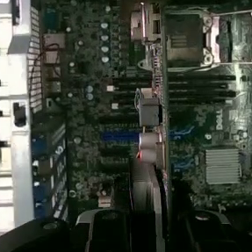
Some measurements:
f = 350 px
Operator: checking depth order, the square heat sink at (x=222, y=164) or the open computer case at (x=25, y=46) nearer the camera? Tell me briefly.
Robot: The open computer case is the nearer one.
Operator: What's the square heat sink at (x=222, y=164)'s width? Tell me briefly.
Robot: Around 4.4 centimeters across.
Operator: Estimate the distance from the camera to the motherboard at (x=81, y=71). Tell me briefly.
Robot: 42.8 centimeters from the camera.
